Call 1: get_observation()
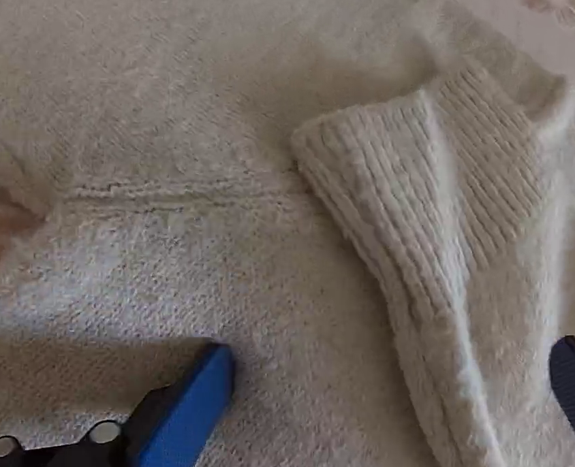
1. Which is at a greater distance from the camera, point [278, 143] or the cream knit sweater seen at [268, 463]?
point [278, 143]
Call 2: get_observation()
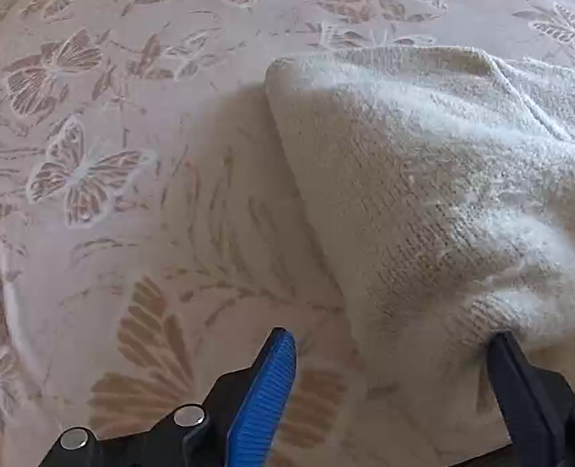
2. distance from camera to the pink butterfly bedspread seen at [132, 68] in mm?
362 millimeters
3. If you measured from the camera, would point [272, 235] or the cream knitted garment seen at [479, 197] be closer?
the cream knitted garment seen at [479, 197]
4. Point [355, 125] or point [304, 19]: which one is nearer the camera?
point [355, 125]
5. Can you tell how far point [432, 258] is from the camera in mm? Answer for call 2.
147 millimeters
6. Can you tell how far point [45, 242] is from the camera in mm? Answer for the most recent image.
266 millimeters
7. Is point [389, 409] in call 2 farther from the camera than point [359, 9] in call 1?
yes
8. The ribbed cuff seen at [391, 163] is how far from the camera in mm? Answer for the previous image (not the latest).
125 millimeters
